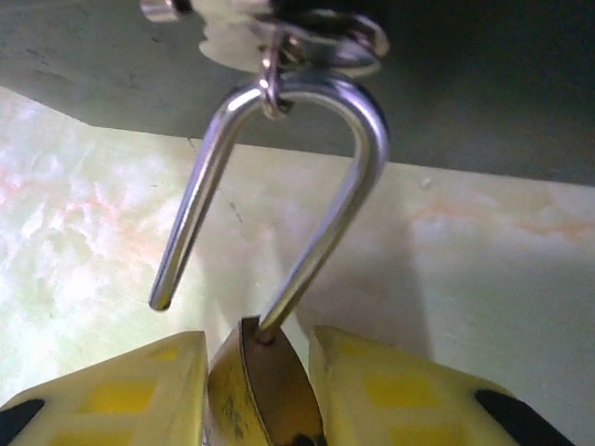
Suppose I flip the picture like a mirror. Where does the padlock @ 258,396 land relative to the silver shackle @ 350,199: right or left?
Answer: Right.
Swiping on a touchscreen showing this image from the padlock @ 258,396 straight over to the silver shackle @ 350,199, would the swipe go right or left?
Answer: Right.
